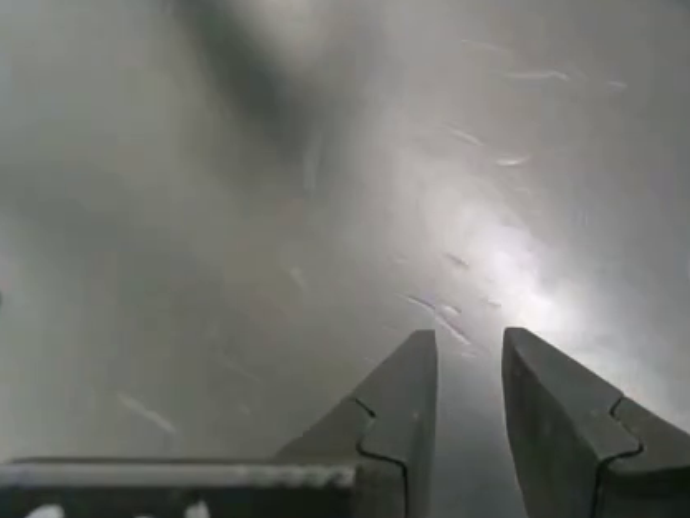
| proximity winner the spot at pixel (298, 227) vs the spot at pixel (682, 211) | The spot at pixel (682, 211). |
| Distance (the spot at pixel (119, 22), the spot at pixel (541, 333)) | 26.0 cm. |
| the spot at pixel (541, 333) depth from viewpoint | 18.8 cm. |
